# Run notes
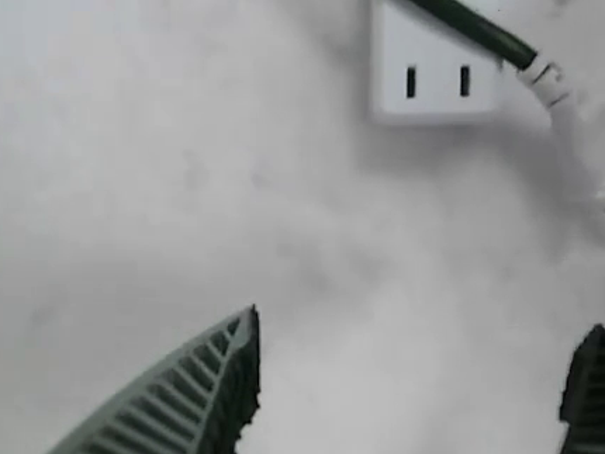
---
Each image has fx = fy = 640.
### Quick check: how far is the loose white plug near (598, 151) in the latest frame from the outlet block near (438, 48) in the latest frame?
0.045 m

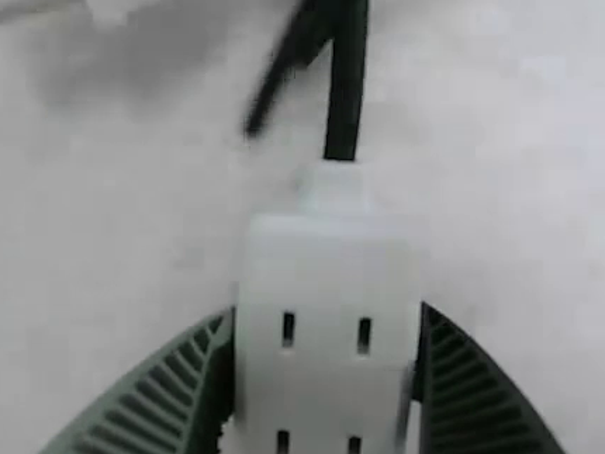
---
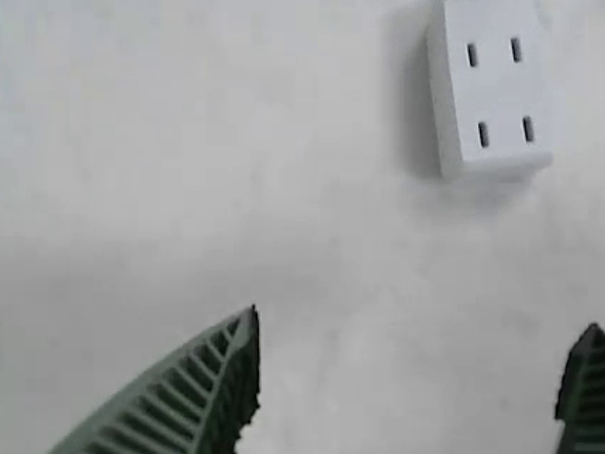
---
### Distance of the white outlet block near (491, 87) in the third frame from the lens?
0.167 m

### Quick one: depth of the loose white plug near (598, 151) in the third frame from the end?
0.150 m

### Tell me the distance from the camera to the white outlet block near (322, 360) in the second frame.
0.104 m

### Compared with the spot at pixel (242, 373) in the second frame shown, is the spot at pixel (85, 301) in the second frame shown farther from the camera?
yep

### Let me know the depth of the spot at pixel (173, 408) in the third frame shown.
0.099 m

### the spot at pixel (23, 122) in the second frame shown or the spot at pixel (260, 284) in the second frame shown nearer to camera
the spot at pixel (260, 284) in the second frame shown

